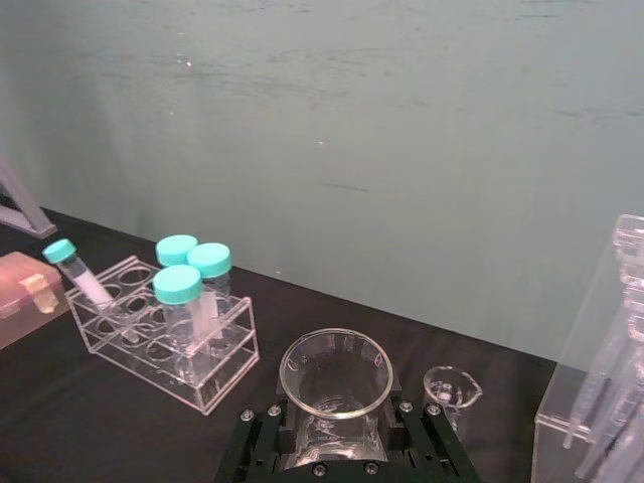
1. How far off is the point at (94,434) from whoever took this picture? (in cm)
31.5 cm
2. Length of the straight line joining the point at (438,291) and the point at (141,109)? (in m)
0.827 m
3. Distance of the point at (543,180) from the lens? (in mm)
636 mm
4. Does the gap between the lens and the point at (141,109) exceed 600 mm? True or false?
true
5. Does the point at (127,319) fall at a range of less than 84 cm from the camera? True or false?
true
